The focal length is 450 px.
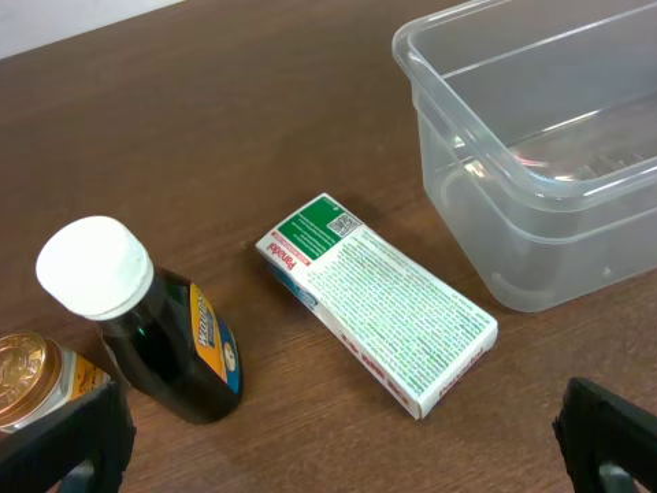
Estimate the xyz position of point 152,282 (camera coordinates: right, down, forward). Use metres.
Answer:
(-0.059, 0.012, 0.153)

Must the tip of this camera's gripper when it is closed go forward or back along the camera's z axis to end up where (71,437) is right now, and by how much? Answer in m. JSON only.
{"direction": "back", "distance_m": 0.017}

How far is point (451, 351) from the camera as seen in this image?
0.614 feet

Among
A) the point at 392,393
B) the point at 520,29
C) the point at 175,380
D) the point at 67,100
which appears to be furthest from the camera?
the point at 67,100

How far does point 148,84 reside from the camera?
0.426m

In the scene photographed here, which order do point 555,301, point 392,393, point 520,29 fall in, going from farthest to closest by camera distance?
point 520,29 → point 555,301 → point 392,393

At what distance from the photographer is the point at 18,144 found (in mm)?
402

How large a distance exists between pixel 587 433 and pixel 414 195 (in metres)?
0.210

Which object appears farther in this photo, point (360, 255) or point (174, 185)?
point (174, 185)

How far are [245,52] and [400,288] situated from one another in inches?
12.69

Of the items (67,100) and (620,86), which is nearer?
(620,86)

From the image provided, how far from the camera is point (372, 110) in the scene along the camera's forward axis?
1.115 ft

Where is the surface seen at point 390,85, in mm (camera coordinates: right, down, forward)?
(51, -129, 356)

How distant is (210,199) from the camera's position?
31.2 centimetres

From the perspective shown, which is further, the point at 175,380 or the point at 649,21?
the point at 649,21

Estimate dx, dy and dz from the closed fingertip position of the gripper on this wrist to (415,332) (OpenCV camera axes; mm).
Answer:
(35, 4, 101)

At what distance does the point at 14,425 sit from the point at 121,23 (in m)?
0.483

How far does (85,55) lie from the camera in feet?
1.602

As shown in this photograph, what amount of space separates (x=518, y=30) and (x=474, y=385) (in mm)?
195

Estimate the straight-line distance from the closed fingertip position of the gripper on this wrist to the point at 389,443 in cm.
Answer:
11.5

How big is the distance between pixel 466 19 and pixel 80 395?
26.8cm

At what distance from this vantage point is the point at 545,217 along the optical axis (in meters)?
0.165

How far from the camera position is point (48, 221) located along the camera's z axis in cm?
33.0

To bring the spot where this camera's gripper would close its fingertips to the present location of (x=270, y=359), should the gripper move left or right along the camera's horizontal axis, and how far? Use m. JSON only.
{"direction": "left", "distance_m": 0.033}

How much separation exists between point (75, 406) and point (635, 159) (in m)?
0.309

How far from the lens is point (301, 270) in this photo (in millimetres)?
225

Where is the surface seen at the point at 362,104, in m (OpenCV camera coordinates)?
(0.027, -0.111, 0.347)
